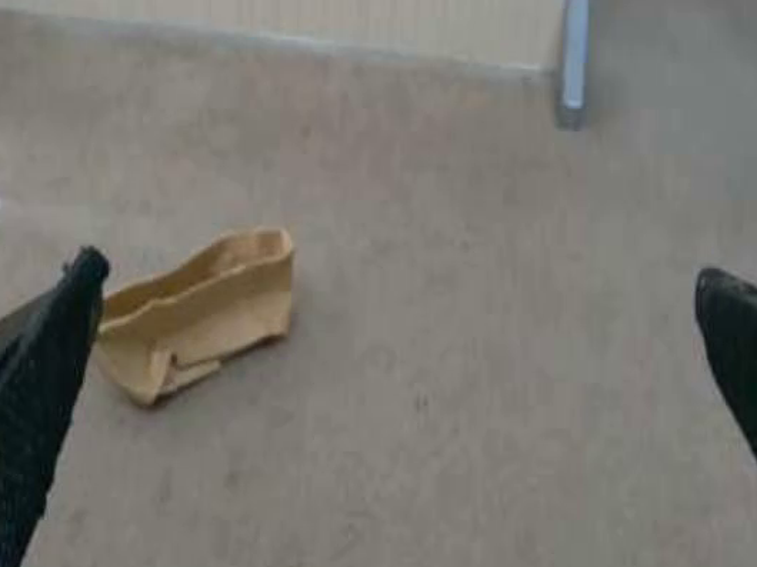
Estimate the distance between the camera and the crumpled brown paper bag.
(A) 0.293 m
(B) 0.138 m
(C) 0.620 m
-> C
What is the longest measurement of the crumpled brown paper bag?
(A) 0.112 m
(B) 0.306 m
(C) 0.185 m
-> C
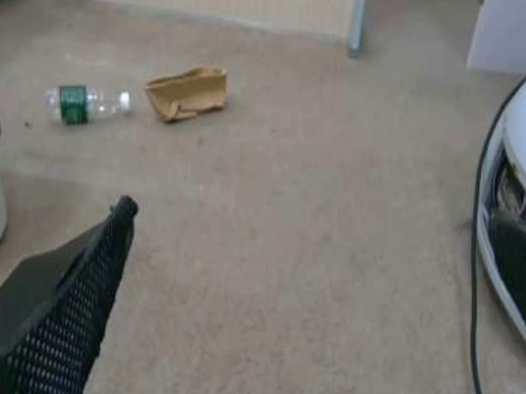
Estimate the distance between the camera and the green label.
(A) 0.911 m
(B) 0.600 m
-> A
